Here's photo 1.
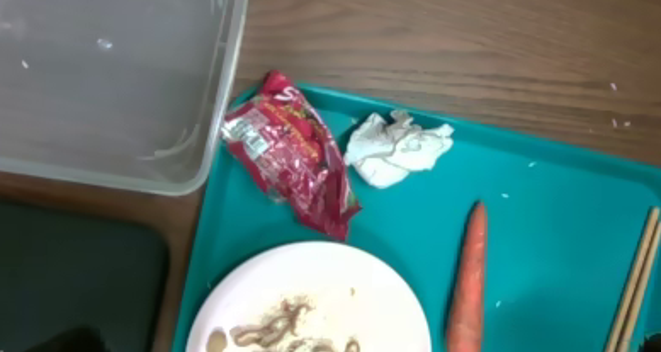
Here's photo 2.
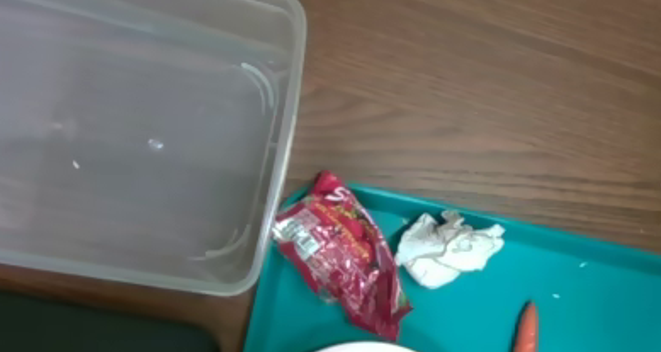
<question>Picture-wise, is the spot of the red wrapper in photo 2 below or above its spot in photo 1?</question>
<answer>below</answer>
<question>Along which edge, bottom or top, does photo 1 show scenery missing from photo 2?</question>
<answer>bottom</answer>
